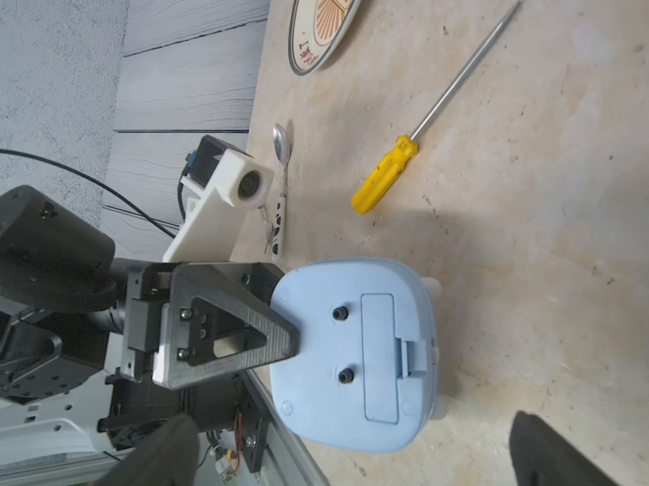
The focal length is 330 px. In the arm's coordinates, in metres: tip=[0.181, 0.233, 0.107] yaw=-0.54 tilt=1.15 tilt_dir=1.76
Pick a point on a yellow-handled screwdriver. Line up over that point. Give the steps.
Yellow-handled screwdriver: at (389, 168)
Where the gripper would land: (540, 391)
Offset right in the picture: about -0.085 m
Offset up in the picture: about 0.130 m
Picture right, in the arm's axes = (cos(yaw), sin(yaw)) = (cos(-0.54), sin(-0.54)) = (0.858, -0.514)
Picture up, in the arm's axes = (-sin(yaw), cos(yaw)) = (0.514, 0.858)
Move = offset right * picture right + offset up * picture up = -0.085 * (0.858, -0.514) + 0.130 * (0.514, 0.858) = (-0.006, 0.155) m
New position = tip + move = (0.181, 0.233) + (-0.006, 0.155) = (0.175, 0.388) m
Distance to move = sqrt((-0.006)^2 + 0.155^2) = 0.155 m
Lined up to begin with (within 0.02 m)? 0.155 >= 0.02, so no
